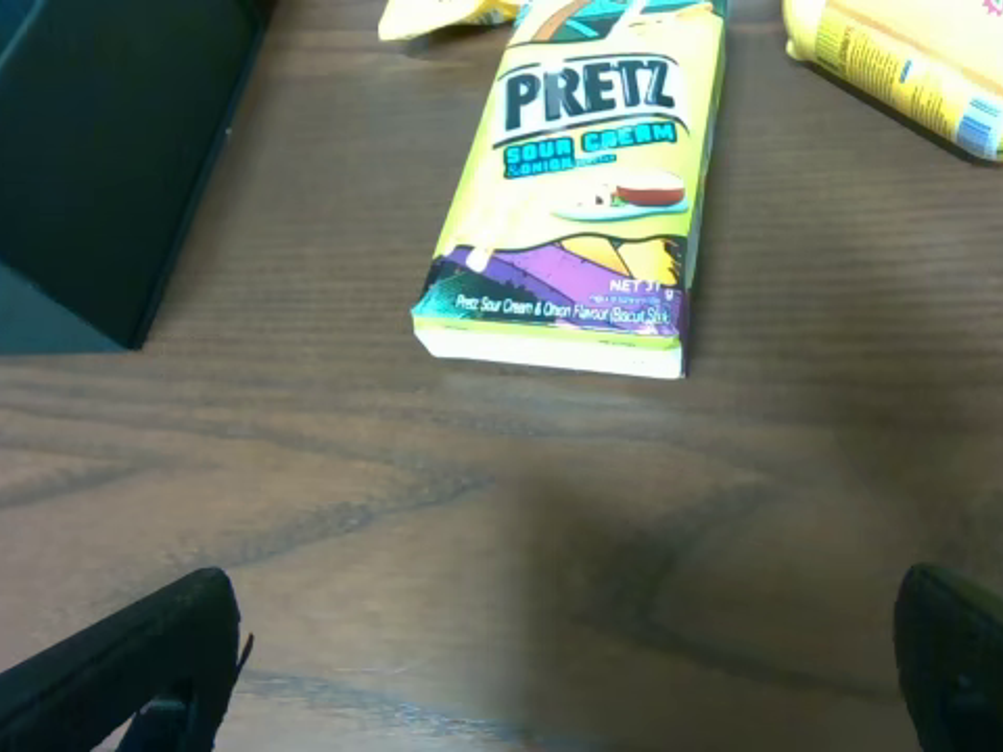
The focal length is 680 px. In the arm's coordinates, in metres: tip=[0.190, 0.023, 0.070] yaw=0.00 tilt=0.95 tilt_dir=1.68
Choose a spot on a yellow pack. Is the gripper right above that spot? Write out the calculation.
Yellow pack: at (565, 260)
Spot straight below the gripper: (606, 677)
Gap right in the image ~ -0.006 m
Gap up in the image ~ 0.104 m
Image right, in the arm's axes = (cos(yaw), sin(yaw)) = (cos(0.00), sin(0.00)) = (1.000, 0.000)
Image up, in the arm's axes = (-sin(yaw), cos(yaw)) = (0.000, 1.000)
Move = gap right * image right + gap up * image up = -0.006 * (1.000, 0.000) + 0.104 * (0.000, 1.000) = (-0.006, 0.104) m
Target = tip + move = (0.190, 0.023) + (-0.006, 0.104) = (0.184, 0.127) m
Length of the move = sqrt((-0.006)**2 + 0.104**2) = 0.104 m
Lined up (within 0.02 m)? 0.104 >= 0.02, so no
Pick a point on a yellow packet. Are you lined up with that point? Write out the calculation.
Yellow packet: at (987, 65)
Spot straight below the gripper: (606, 677)
Gap right in the image ~ 0.118 m
Gap up in the image ~ 0.158 m
Image right, in the arm's axes = (cos(yaw), sin(yaw)) = (cos(0.00), sin(0.00)) = (1.000, 0.000)
Image up, in the arm's axes = (-sin(yaw), cos(yaw)) = (0.000, 1.000)
Move = gap right * image right + gap up * image up = 0.118 * (1.000, 0.000) + 0.158 * (0.000, 1.000) = (0.118, 0.158) m
Target = tip + move = (0.190, 0.023) + (0.118, 0.158) = (0.308, 0.181) m
Length of the move = sqrt(0.118**2 + 0.158**2) = 0.197 m
Lined up (within 0.02 m)? 0.197 >= 0.02, so no
